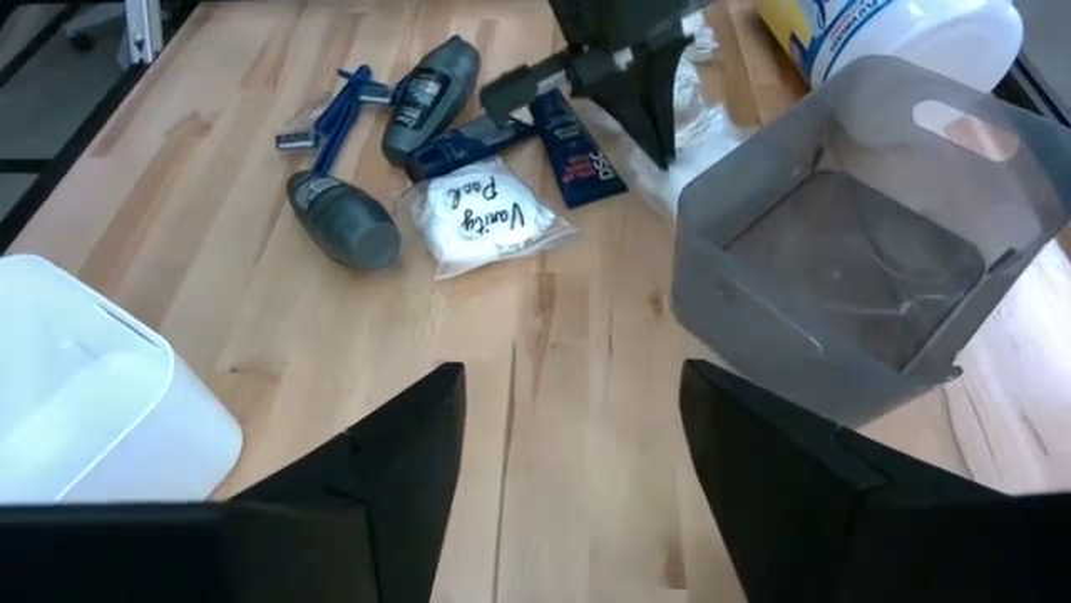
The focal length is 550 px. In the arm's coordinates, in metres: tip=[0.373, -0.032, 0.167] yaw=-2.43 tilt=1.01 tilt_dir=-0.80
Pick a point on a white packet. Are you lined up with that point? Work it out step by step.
White packet: at (486, 220)
Where the gripper would land if it went straight down: (587, 568)
Gap right in the image ≈ -0.052 m
Gap up in the image ≈ 0.192 m
Image right, in the arm's axes = (cos(yaw), sin(yaw)) = (cos(-2.43), sin(-2.43)) = (-0.757, -0.653)
Image up, in the arm's axes = (-sin(yaw), cos(yaw)) = (0.653, -0.757)
Move = gap right * image right + gap up * image up = -0.052 * (-0.757, -0.653) + 0.192 * (0.653, -0.757) = (0.165, -0.111) m
New position = tip + move = (0.373, -0.032) + (0.165, -0.111) = (0.538, -0.143) m
Distance to move = sqrt(0.165^2 + (-0.111)^2) = 0.199 m
Lined up (within 0.02 m)? 0.199 >= 0.02, so no
